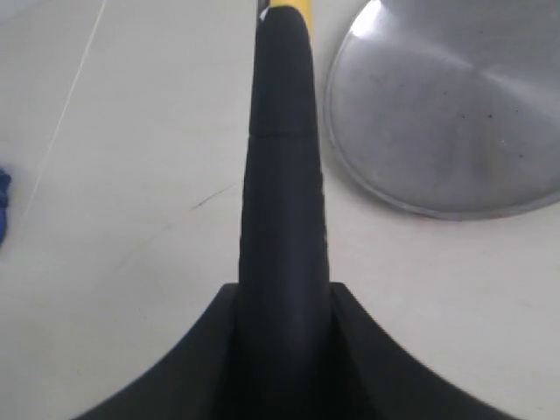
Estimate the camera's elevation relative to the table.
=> The camera is at 257 mm.
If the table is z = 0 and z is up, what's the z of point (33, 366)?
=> It's 0 mm up.
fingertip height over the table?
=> I'd estimate 157 mm.
